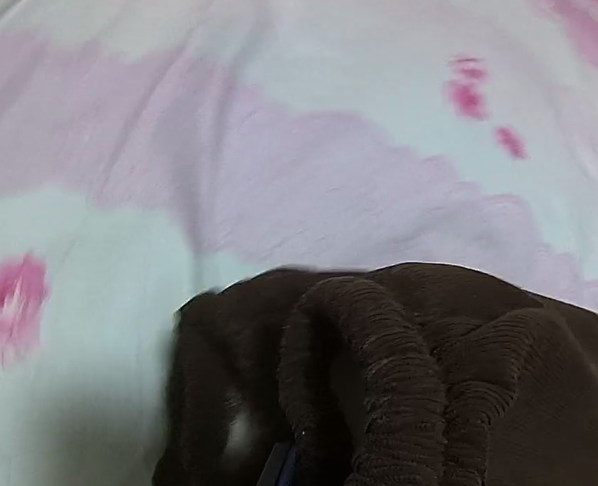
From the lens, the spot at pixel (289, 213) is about 27.4 cm away.
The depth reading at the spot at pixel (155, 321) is 22.9 cm.
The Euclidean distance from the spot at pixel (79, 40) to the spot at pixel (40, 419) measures 27.3 cm.
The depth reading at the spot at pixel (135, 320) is 22.6 cm.
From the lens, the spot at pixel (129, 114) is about 27.2 cm away.
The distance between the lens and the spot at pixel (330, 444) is 9.9 cm.
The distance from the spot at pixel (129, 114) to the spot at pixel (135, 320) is 14.1 cm.
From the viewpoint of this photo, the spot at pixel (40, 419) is 19.0 cm away.
